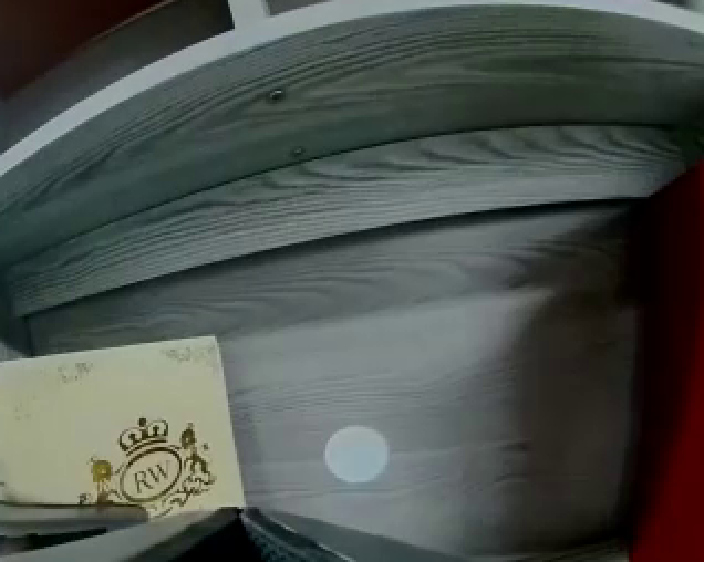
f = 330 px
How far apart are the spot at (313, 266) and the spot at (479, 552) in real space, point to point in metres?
Approximately 0.277 m.
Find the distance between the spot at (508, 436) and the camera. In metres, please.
Approximately 0.239 m.
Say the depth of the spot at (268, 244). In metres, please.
Approximately 0.222 m.
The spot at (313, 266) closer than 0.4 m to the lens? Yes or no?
Yes.
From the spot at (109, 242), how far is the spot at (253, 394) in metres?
Approximately 0.168 m.
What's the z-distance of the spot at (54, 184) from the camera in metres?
Approximately 0.135 m.
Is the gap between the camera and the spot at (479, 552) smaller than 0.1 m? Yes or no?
No.
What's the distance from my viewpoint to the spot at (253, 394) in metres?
Approximately 0.238 m.
